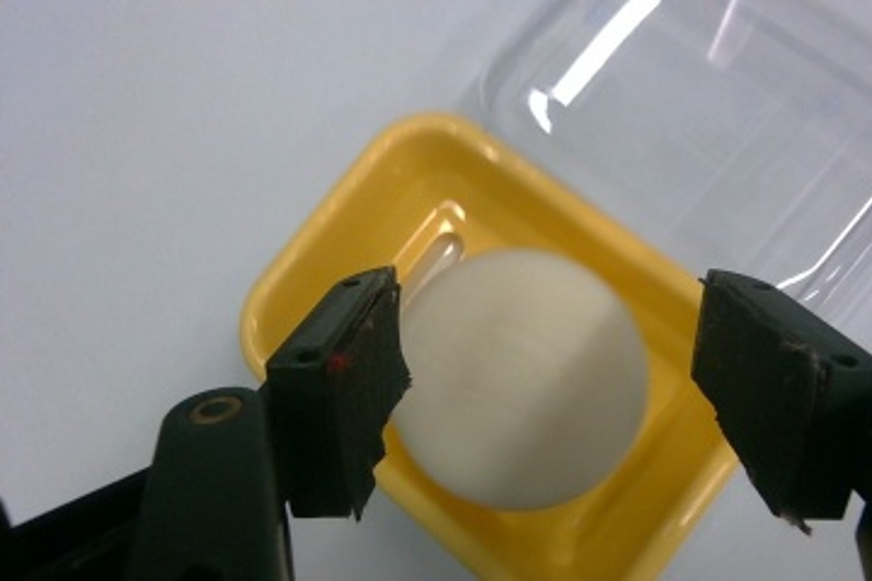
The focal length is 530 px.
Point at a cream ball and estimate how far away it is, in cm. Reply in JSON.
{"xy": [521, 410], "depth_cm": 12.5}
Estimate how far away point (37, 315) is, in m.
0.199
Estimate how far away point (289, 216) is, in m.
0.193
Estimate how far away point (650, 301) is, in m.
0.150
